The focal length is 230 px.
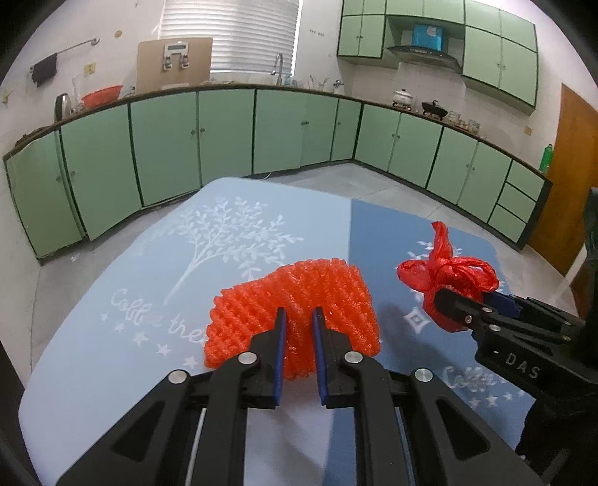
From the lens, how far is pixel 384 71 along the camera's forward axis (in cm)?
203.5

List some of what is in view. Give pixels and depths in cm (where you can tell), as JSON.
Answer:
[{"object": "foam net", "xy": [295, 310]}, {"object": "blue tablecloth", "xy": [112, 284], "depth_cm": 19.9}]

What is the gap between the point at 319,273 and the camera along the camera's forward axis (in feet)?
0.440

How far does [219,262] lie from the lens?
251mm

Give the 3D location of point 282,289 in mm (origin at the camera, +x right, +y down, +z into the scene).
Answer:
(-9, 20, 128)

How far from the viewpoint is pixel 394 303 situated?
0.228 m

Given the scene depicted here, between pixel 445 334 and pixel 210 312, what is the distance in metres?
0.226

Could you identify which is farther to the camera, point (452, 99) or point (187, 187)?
point (452, 99)

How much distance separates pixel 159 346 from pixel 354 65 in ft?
11.241

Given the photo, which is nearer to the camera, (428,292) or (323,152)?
(428,292)

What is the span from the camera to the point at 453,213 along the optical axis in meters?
1.749

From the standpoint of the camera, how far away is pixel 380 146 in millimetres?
2138

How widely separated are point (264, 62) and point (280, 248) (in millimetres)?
2261

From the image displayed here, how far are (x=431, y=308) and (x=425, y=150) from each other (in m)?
2.230

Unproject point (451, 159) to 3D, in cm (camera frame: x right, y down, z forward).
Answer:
(140.0, -87.8, 162.9)

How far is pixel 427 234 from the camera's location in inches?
13.76

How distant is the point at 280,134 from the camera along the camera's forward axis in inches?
64.28

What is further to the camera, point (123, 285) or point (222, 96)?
point (222, 96)
